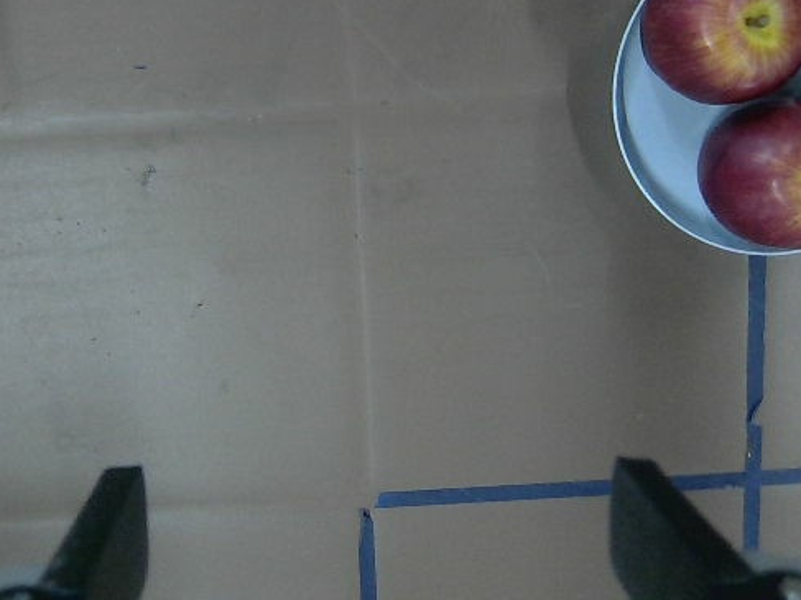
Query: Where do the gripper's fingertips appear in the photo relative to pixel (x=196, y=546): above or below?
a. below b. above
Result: b
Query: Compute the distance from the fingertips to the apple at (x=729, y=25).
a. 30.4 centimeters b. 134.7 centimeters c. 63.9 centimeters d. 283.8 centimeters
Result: a
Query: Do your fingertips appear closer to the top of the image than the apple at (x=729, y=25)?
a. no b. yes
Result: a
